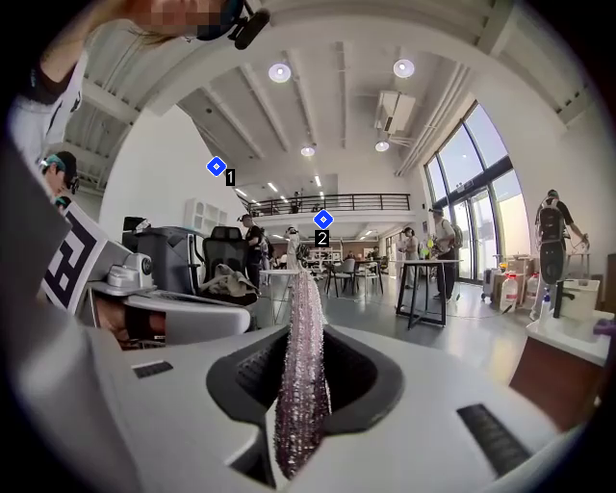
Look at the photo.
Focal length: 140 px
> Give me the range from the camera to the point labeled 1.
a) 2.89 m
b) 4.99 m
a) 2.89 m
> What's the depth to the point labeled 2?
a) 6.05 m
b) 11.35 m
a) 6.05 m
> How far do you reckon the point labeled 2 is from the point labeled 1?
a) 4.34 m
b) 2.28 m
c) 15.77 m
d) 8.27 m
a) 4.34 m
